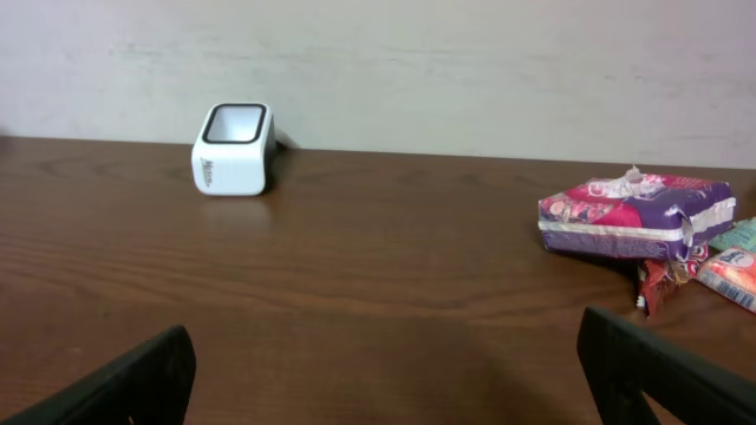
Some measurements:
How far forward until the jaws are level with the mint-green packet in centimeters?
25.0 cm.
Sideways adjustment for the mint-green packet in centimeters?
Right by 34.5 cm.
